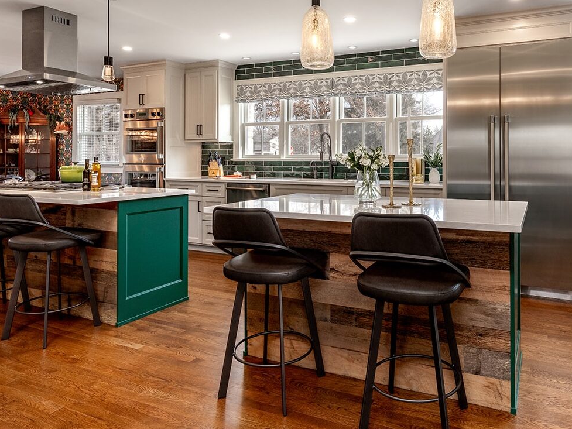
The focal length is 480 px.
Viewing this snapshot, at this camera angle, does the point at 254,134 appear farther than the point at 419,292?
Yes

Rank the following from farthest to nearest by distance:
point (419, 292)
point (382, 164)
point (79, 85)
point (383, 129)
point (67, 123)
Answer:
point (67, 123)
point (383, 129)
point (79, 85)
point (382, 164)
point (419, 292)

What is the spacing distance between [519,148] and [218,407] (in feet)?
11.0

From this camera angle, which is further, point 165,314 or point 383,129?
point 383,129

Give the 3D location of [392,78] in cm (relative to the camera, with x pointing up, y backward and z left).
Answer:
(154, -545, -120)

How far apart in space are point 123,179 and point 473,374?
5562 millimetres

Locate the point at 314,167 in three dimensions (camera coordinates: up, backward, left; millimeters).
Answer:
(592, -6042, -351)

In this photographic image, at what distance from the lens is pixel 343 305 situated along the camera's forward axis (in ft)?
8.19

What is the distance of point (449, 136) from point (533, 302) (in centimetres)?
158

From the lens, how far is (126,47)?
5587 millimetres

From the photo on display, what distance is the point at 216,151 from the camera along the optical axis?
6.81 metres

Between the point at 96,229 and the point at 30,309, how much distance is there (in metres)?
0.89

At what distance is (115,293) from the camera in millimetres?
3309

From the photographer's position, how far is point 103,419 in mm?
2078

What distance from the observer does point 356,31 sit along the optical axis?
487cm

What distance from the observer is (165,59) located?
6.20 m

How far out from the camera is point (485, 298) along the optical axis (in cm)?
218

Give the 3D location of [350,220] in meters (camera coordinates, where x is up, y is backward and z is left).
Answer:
(-0.03, -2.10, -0.28)

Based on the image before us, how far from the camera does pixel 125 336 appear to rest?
3.11m

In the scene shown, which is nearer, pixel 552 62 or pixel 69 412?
pixel 69 412

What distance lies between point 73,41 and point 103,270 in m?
2.36

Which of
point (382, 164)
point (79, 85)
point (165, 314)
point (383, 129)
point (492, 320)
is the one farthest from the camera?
point (383, 129)

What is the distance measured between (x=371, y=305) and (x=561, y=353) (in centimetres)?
132
